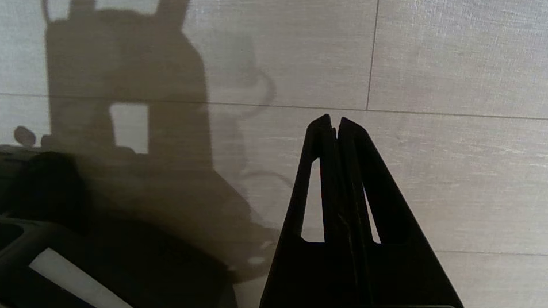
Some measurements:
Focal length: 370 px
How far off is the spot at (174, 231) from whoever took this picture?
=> Around 0.526 m.
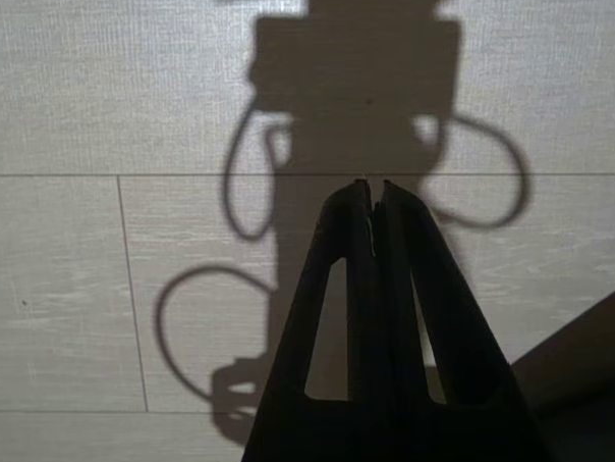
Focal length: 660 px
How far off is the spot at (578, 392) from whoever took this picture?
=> Around 0.511 m.
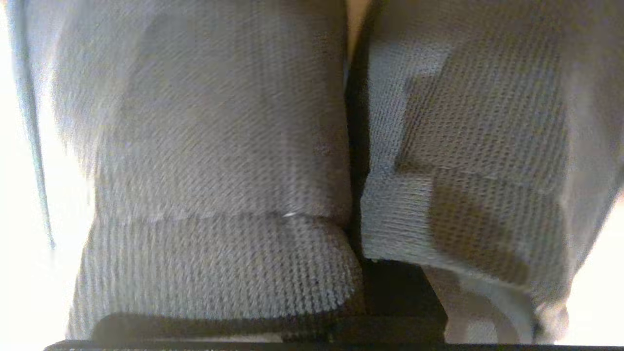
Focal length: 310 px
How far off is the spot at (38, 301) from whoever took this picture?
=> Around 0.252 m.
